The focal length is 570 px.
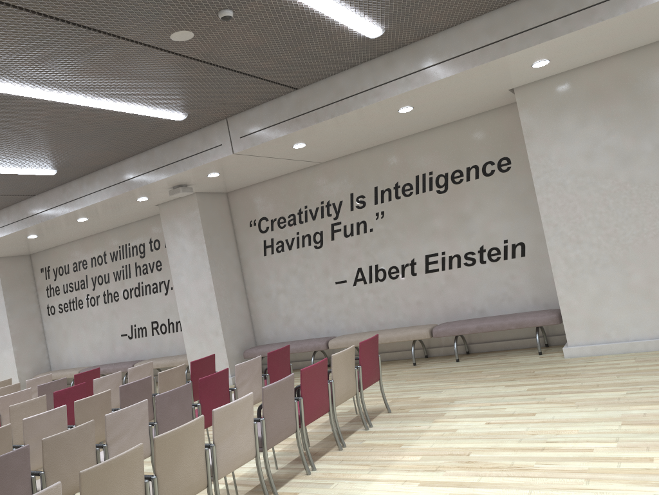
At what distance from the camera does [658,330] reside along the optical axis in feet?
22.1

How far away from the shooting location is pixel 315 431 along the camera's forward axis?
6.20 m

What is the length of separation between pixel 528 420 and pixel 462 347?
3616 mm

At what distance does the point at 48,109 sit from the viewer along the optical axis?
6.23 m

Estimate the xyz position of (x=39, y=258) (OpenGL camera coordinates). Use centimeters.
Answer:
(-728, -27, -1433)

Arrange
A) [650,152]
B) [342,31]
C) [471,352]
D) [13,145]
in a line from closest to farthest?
[342,31]
[650,152]
[13,145]
[471,352]

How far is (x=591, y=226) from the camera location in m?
7.02

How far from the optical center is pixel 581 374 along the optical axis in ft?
20.9

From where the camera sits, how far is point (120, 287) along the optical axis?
12852 millimetres

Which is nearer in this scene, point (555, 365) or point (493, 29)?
point (493, 29)

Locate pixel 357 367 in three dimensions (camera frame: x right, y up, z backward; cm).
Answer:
(29, -124, -597)

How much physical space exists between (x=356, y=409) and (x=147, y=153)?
5.00 m

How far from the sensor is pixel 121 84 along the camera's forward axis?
5921mm

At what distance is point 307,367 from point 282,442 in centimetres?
142

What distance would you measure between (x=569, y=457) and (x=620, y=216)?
3.68 m

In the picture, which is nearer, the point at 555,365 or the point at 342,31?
the point at 342,31

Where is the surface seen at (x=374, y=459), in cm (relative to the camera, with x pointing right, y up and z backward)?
(39, -184, -499)

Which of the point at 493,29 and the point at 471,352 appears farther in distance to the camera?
the point at 471,352

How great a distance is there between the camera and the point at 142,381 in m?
6.52

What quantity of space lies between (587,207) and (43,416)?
6.48m

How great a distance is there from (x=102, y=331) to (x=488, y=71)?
419 inches

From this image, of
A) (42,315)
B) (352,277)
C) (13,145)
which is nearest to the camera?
(13,145)

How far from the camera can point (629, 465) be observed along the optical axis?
3.90 m
